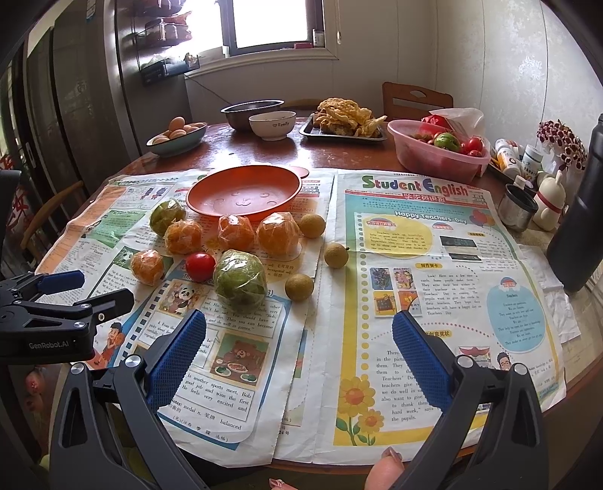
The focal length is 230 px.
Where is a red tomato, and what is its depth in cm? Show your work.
Position in the image: (200, 266)
Endpoints: (200, 252), (200, 283)
Size in the image = 283 - 252 = 31 px
Actual size: about 2.9 cm
Distance = focal length * actual size / size in the image = 230 * 2.9 / 31 = 21.5 cm
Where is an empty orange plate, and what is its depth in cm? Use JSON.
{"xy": [245, 196], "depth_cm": 31.3}
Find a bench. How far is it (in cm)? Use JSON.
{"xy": [226, 158], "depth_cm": 44.4}
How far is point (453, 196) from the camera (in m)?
0.296
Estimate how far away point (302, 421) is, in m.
0.122
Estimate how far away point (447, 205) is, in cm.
28.8
